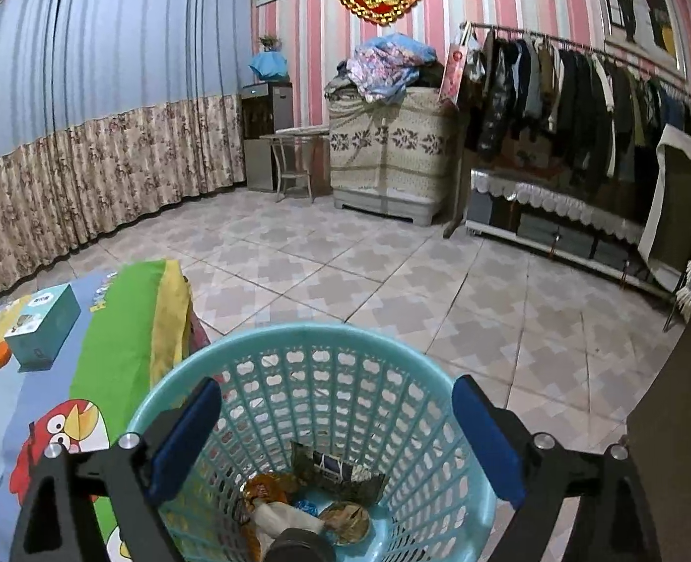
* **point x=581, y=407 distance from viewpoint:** 68 cm.
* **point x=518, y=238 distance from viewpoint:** 160 cm.
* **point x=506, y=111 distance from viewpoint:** 121 cm.
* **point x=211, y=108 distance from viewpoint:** 225 cm.
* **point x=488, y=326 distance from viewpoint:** 104 cm.
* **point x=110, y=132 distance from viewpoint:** 162 cm.
